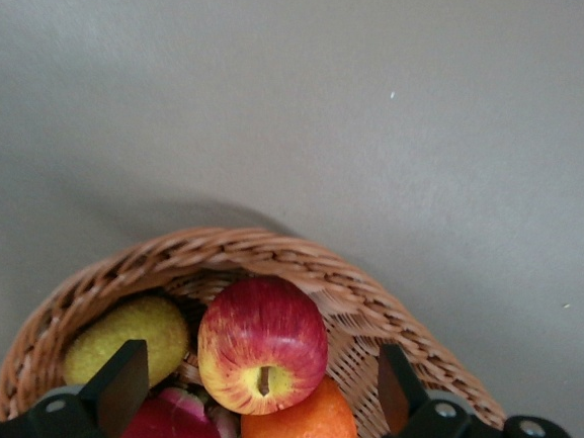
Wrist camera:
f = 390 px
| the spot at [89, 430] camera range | 0.088 m |
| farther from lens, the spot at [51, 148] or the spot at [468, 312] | the spot at [468, 312] |
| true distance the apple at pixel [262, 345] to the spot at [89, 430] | 0.106 m |
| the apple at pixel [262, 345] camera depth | 0.188 m |
